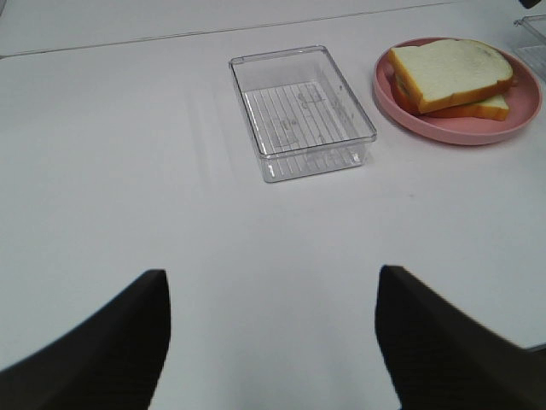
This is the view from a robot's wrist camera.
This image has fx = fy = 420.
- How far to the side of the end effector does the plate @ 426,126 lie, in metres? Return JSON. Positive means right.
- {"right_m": 0.19}
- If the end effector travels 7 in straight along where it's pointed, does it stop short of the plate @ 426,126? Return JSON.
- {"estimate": true}
